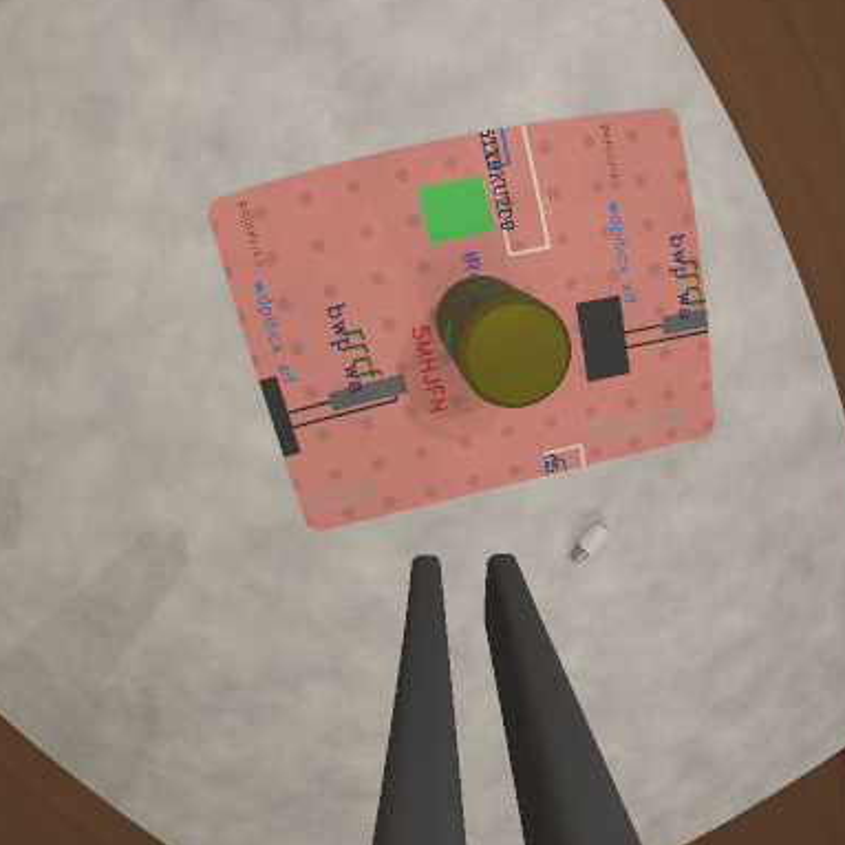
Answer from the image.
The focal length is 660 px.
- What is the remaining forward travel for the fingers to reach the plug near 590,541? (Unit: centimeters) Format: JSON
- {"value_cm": 37.5}
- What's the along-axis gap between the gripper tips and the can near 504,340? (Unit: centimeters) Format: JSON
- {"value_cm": 26.0}
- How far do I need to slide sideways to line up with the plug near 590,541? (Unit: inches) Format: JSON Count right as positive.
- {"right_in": 5.7}
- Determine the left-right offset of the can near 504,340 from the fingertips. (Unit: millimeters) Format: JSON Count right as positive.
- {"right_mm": 45}
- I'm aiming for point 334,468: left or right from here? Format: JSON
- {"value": "left"}
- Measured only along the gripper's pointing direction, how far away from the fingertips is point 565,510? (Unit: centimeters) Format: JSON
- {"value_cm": 39.1}
